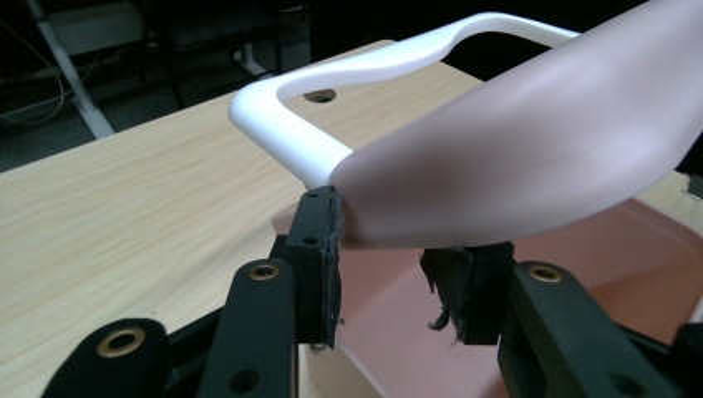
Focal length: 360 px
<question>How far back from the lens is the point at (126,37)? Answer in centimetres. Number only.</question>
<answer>141.2</answer>
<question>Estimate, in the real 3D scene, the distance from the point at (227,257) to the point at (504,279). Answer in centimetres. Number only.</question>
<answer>30.1</answer>
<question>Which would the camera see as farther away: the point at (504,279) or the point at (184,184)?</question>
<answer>point at (184,184)</answer>
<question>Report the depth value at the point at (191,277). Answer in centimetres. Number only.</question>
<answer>31.9</answer>
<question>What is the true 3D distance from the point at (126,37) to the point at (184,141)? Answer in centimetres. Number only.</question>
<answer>130.7</answer>
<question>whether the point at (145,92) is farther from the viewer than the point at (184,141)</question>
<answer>yes</answer>
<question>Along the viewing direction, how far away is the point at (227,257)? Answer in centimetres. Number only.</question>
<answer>33.6</answer>
